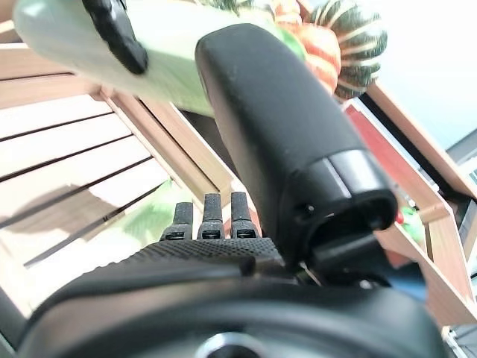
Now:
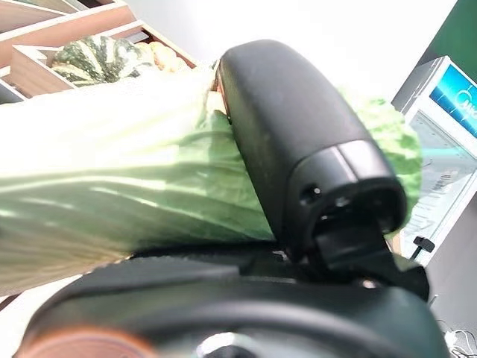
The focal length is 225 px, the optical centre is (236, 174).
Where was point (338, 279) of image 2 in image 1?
on the gripper
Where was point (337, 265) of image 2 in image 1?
on the gripper
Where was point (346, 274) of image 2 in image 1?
on the gripper
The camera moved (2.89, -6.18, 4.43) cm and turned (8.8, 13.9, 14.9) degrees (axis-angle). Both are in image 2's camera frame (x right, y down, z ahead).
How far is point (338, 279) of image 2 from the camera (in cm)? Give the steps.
Same point in image 1: it moves with the camera, so can't triangulate
Depth ≈ 5.2 cm
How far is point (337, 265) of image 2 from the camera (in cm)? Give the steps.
Same point in image 1: it moves with the camera, so can't triangulate
Depth ≈ 5.2 cm
